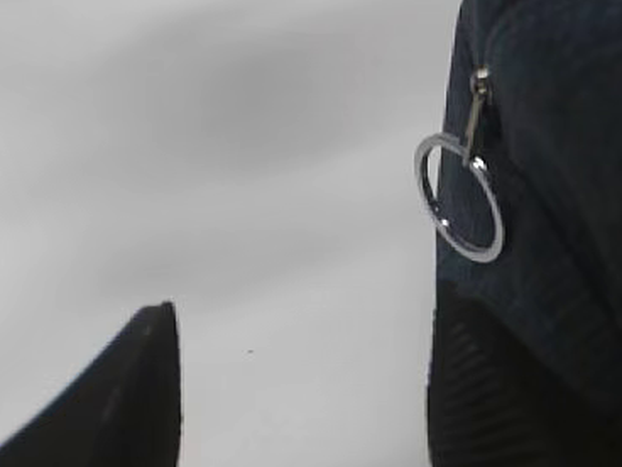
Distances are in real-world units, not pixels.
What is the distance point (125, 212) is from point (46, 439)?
202 millimetres

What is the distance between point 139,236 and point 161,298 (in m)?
0.027

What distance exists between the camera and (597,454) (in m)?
0.080

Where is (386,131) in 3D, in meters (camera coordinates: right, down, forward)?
(0.027, -0.037, 0.295)

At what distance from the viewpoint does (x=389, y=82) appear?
0.312 meters

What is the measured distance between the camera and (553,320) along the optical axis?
0.483 ft

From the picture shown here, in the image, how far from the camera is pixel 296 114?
303 millimetres

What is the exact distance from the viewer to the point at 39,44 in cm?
33.2

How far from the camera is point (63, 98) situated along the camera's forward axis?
0.313 meters

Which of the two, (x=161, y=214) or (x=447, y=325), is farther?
(x=161, y=214)

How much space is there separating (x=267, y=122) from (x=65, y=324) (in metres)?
0.101

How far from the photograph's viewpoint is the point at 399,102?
30.4 centimetres

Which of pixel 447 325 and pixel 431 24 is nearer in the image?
pixel 447 325

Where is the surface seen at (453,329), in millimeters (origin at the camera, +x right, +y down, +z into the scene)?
(18, 12, 108)

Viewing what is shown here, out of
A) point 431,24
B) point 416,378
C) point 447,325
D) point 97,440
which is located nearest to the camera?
point 97,440

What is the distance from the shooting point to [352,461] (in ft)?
0.729

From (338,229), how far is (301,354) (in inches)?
1.83

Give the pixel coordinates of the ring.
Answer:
(460,198)
